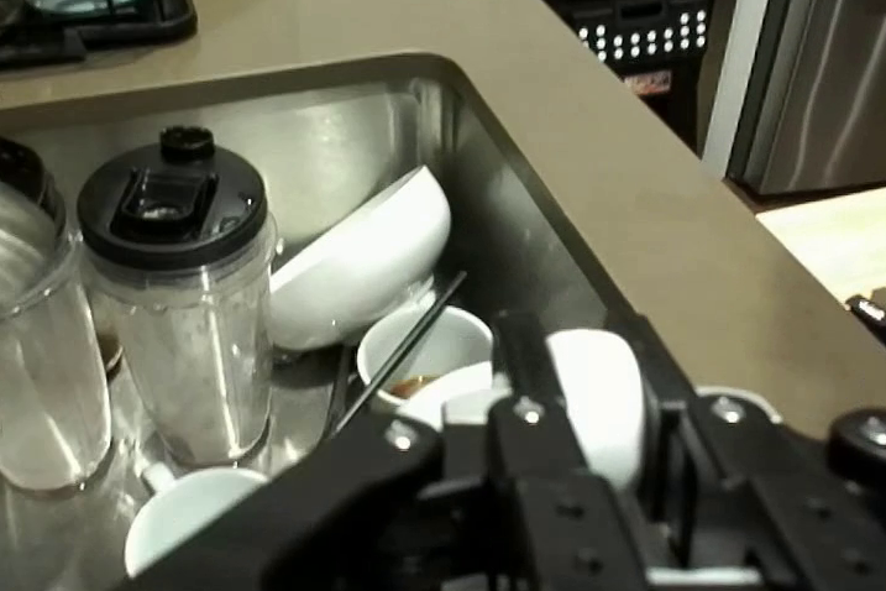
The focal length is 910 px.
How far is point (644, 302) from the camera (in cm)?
42.4
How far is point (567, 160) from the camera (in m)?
0.518
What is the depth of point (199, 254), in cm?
44.7
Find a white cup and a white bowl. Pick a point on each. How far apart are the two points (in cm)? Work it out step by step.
White cup: pixel (188, 502), depth ~ 49.2 cm
White bowl: pixel (346, 280), depth ~ 57.5 cm
Offset in the image plane ~ 14.6 cm
Depth offset = 57.5 - 49.2 = 8.3 cm
Distance = sqrt(offset in the image plane**2 + depth offset**2) = sqrt(14.6**2 + 8.3**2) = 16.8 cm
